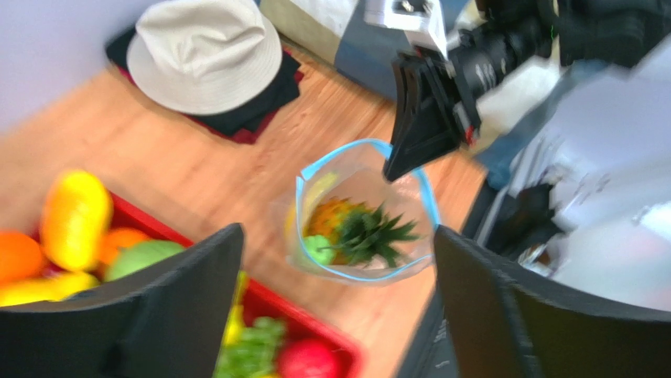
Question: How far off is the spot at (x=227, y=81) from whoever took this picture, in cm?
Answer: 58.5 centimetres

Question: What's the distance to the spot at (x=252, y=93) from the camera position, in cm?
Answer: 61.4 centimetres

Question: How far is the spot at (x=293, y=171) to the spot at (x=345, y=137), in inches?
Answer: 5.2 inches

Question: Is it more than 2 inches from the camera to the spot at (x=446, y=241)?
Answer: yes

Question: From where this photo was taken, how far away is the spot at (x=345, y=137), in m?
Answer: 0.669 metres

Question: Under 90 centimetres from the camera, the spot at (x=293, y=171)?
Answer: yes

